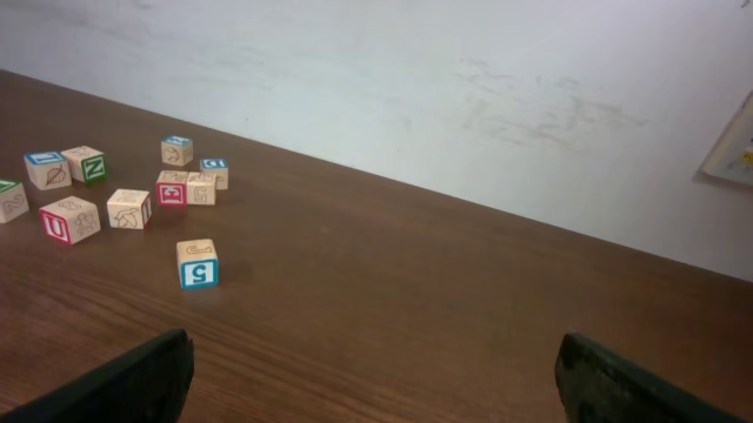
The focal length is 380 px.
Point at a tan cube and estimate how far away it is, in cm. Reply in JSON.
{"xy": [130, 203], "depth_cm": 37.4}
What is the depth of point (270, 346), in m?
0.30
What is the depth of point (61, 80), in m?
0.70
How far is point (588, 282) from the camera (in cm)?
47.6
